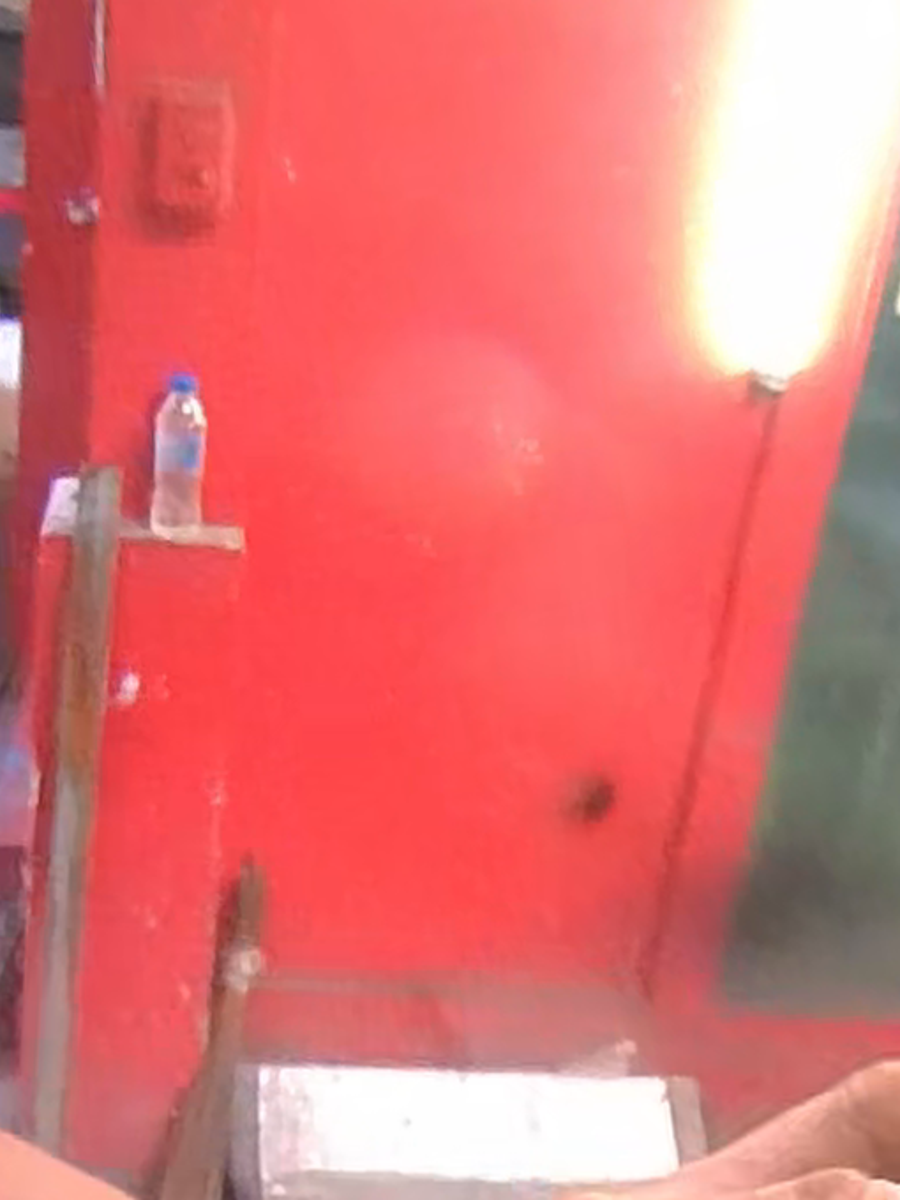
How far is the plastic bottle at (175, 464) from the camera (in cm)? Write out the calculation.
Endpoints: (183, 373), (174, 537)
Real size ≈ 18.4 cm
Size in pixels = sqrt((183 - 174)^2 + (537 - 373)^2) = 164 px
Focal length ≈ 1360 px
Depth = focal length * real size / size in pixels = 1360 * 18.4 / 164 = 152.6 cm
